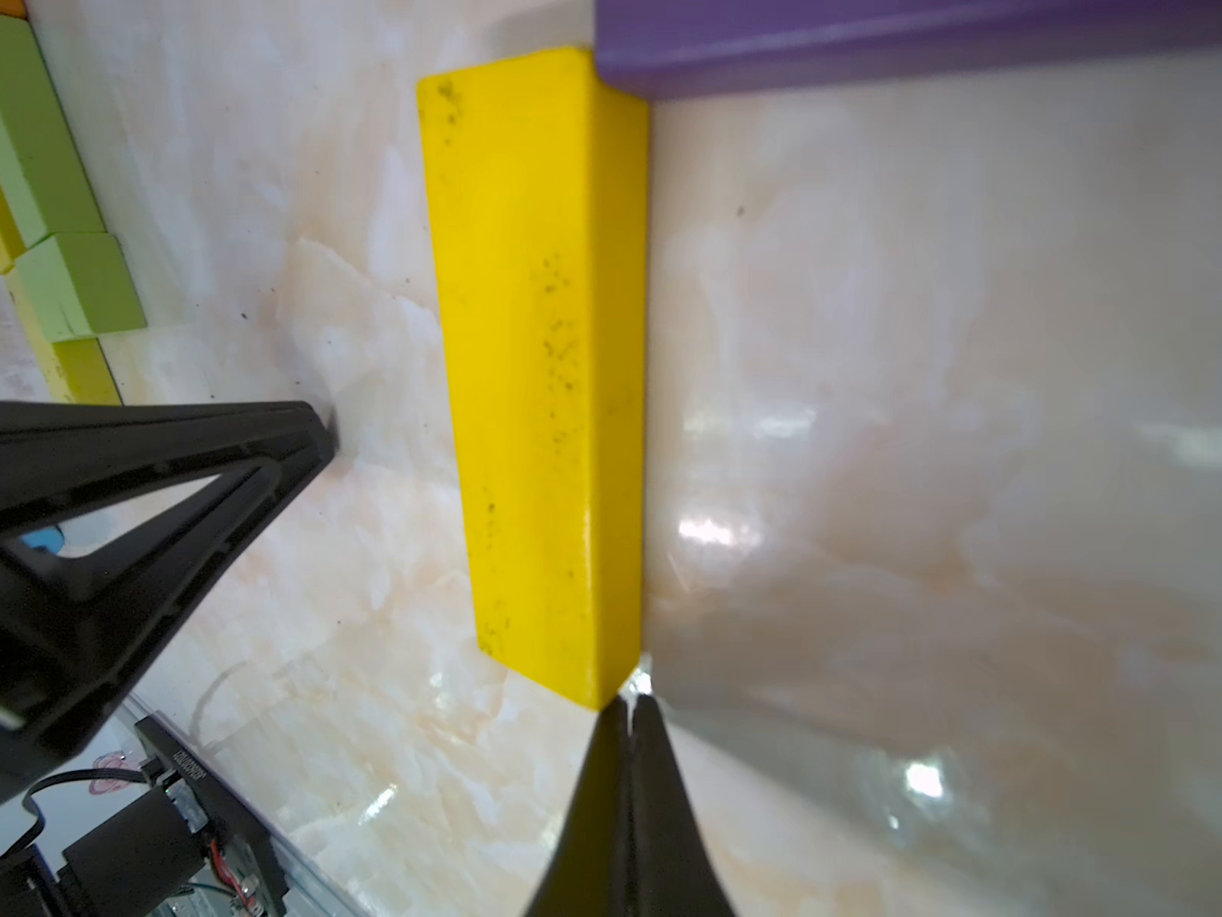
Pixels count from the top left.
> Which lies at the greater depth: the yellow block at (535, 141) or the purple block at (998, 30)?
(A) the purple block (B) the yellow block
B
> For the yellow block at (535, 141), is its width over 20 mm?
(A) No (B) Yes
B
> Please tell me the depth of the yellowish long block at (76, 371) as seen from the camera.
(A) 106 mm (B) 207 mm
B
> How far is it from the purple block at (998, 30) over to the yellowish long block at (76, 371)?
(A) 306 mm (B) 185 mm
A
